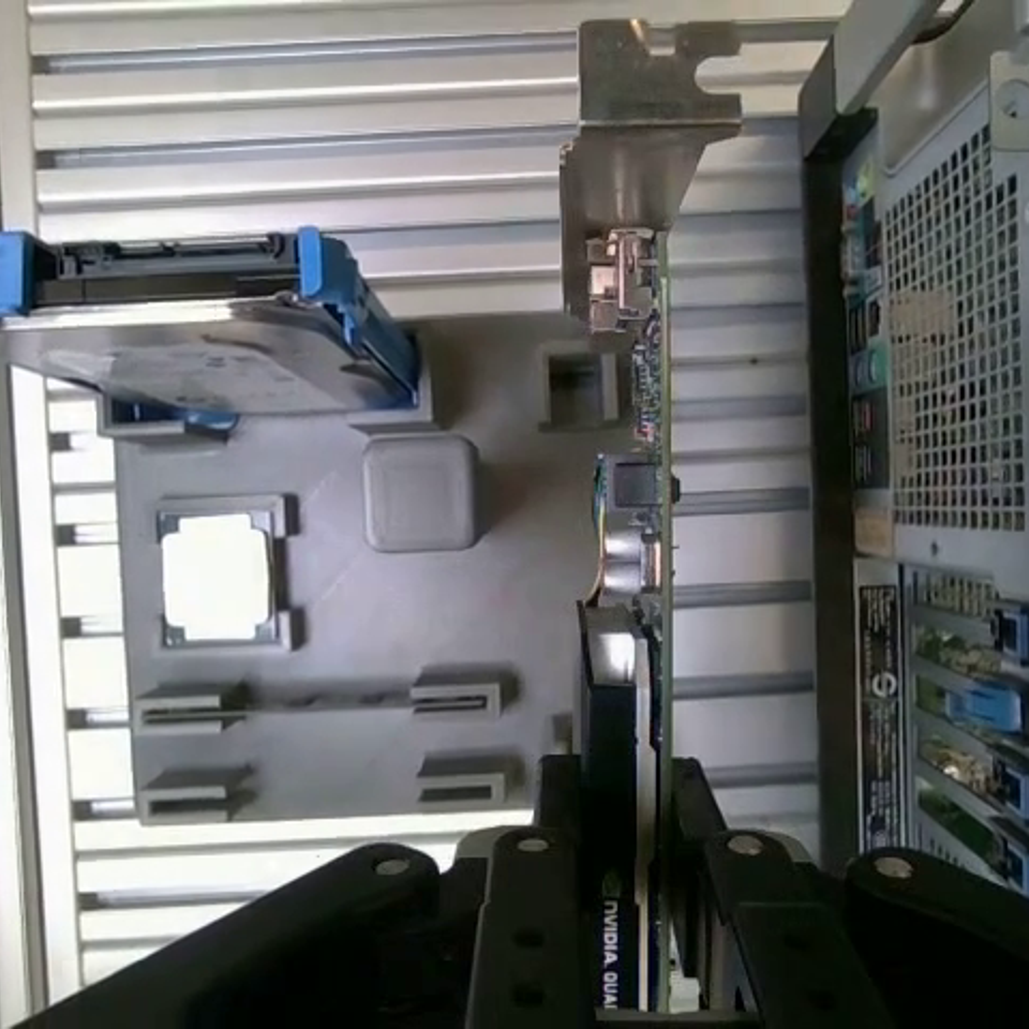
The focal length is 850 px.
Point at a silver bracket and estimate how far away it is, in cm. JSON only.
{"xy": [648, 123], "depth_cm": 12.7}
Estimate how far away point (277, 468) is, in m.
0.349
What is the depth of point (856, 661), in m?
0.342
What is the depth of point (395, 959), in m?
0.102
